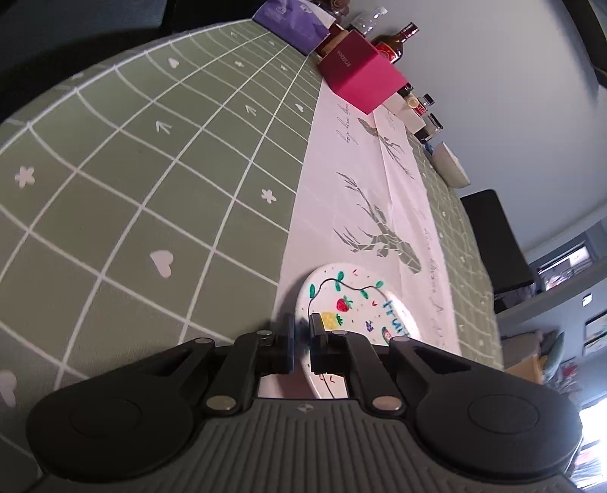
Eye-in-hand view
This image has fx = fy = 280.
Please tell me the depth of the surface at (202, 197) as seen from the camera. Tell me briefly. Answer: 6.5 inches, roughly.
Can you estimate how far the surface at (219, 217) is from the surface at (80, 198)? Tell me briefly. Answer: Straight line: 3.4 inches.
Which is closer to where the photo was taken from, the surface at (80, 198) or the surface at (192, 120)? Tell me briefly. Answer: The surface at (80, 198), by the look of it.
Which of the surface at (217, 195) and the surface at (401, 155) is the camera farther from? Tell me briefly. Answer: The farther one is the surface at (401, 155).
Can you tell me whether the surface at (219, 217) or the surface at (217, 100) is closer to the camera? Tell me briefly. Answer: The surface at (219, 217), by the look of it.
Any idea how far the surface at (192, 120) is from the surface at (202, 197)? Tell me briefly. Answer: About 3.0 inches, straight-line.
